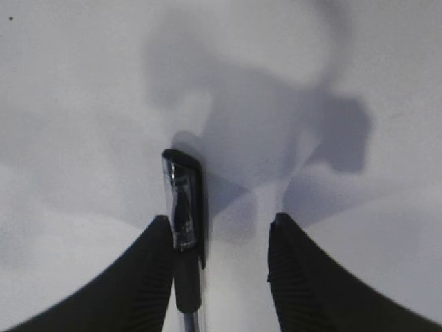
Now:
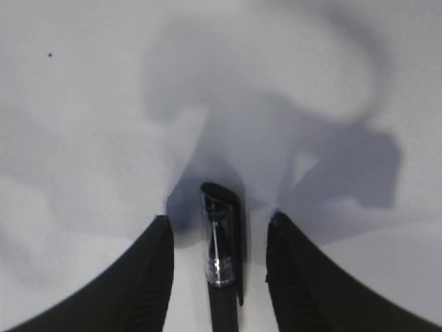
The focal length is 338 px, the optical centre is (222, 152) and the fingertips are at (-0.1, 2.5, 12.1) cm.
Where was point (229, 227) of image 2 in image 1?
[191, 192]
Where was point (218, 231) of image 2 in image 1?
[181, 196]
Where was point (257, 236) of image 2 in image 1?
[220, 200]
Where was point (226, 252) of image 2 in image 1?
[188, 215]
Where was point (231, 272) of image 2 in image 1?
[192, 235]
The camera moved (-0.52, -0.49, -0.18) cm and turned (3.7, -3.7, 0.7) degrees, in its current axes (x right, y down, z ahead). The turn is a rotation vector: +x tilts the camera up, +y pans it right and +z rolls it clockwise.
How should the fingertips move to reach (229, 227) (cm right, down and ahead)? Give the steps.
In image 1: (191, 192)
Lens distortion: small
With the camera's turn undone = (191, 192) rotated by (-3.7, 3.7, -0.7) degrees = (213, 214)
Disparity in x = 213 - 229 = -16 px
Pixels from centre = 213 - 222 = -9 px
Depth = (focal length * move right - pixels from centre * move ahead) / disparity = (338 * (-0.52) - (-9) * (-0.18)) / (-16) = (-175.76 - 1.62) / (-16) = -177.38 / (-16) = 11.1 cm
Right of the camera = (x - centre x) * depth / focal length = (229 - 222) * 11.1 / 338 = 0.2 cm
Down from the camera = (y - centre y) * depth / focal length = (227 - 152) * 11.1 / 338 = 2.5 cm
Offset = (right, down, depth) - fingertips = (0.2, 2.5, 11.1) - (-0.1, 2.5, 12.1) = (0.3, 0.0, -1.0) cm
Between the fingers? yes
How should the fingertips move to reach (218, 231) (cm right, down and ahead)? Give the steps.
In image 1: (181, 196)
Lens distortion: small
With the camera's turn undone = (181, 196) rotated by (-3.7, 3.7, -0.7) degrees = (203, 218)
Disparity in x = 203 - 218 = -15 px
Pixels from centre = 203 - 222 = -19 px
Depth = (focal length * move right - pixels from centre * move ahead) / disparity = (338 * (-0.52) - (-19) * (-0.18)) / (-15) = (-175.76 - 3.42) / (-15) = -179.18 / (-15) = 11.9 cm
Right of the camera = (x - centre x) * depth / focal length = (218 - 222) * 11.9 / 338 = -0.1 cm
Down from the camera = (y - centre y) * depth / focal length = (231 - 152) * 11.9 / 338 = 2.8 cm
Offset = (right, down, depth) - fingertips = (-0.1, 2.8, 11.9) - (-0.1, 2.5, 12.1) = (0.0, 0.3, -0.2) cm
Between the fingers? yes
